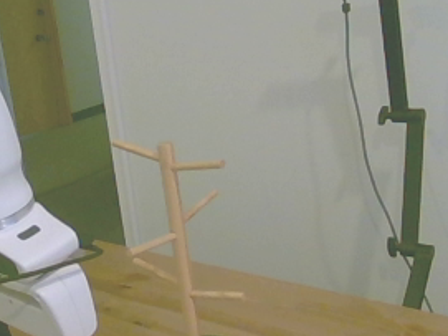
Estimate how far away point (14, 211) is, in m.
0.578
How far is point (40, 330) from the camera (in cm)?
60.0
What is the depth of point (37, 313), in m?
0.593
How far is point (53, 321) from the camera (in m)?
0.578
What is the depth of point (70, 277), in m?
0.573
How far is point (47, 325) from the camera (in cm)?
58.9
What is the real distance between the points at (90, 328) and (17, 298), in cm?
7.7
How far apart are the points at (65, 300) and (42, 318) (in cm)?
4.2
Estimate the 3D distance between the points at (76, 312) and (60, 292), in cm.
2.6
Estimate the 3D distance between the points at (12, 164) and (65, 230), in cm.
7.6
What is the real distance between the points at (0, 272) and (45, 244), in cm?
4.8
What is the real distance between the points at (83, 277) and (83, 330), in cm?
4.7
